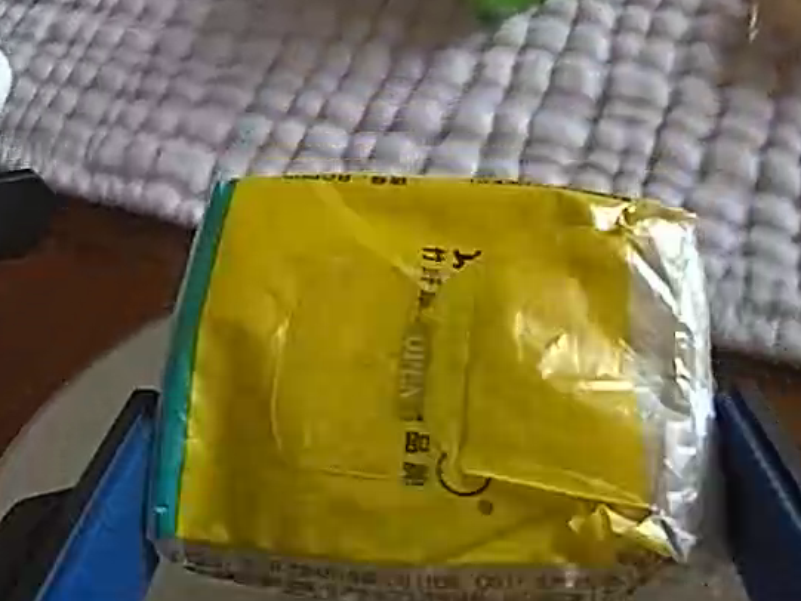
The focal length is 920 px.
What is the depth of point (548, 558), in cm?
9.7
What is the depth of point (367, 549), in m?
0.098
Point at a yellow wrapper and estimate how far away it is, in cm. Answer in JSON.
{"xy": [440, 394], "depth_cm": 10.8}
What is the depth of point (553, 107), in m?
0.217
